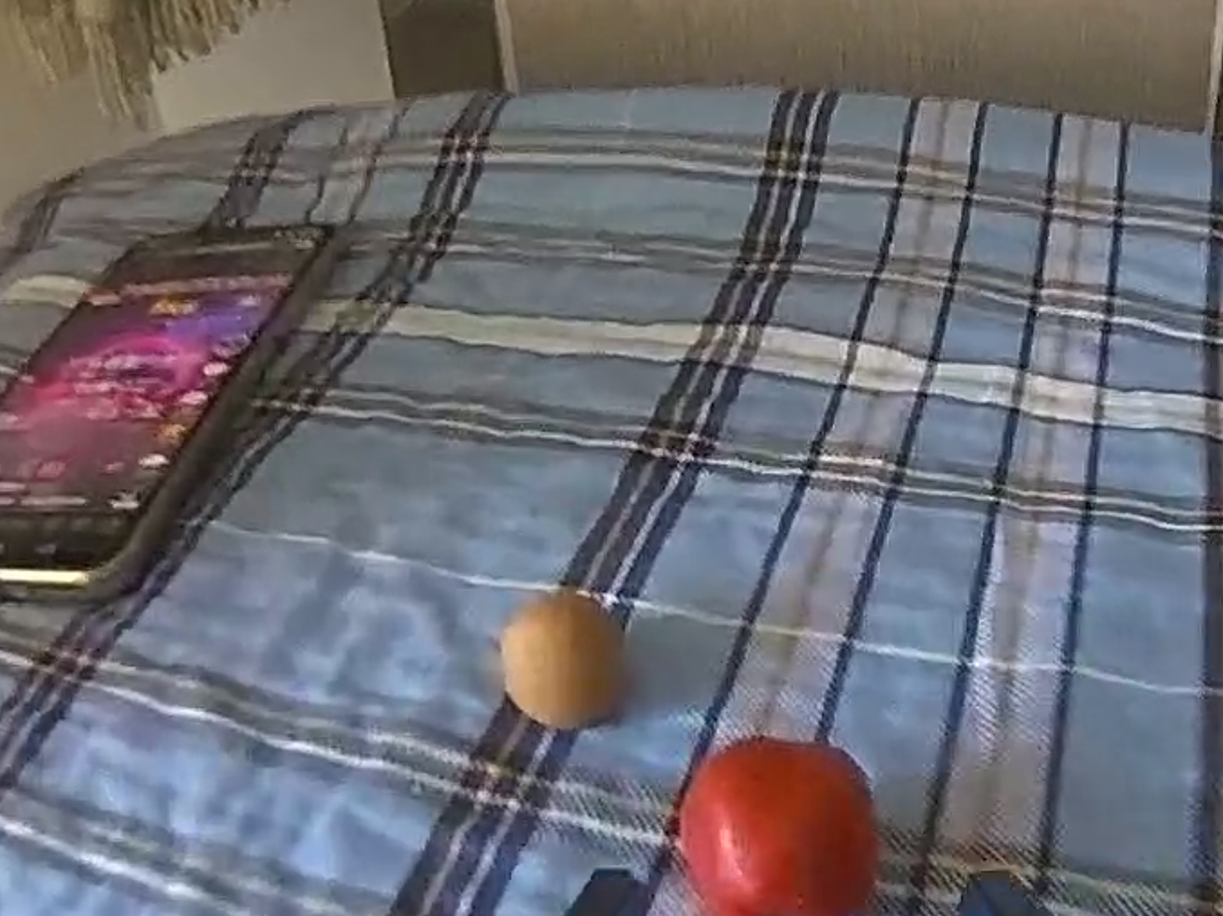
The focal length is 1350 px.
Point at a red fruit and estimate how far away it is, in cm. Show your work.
Position in the image: (774, 821)
Edge pixels: (680, 837), (877, 837)
Size in the image = 877 - 680 = 197 px
True size ≈ 2.9 cm
Distance from the camera = focal length · true size / size in the image = 1350 · 2.9 / 197 = 19.9 cm
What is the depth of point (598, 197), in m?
0.38
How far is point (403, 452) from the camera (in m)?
0.30
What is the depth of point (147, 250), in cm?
38.3
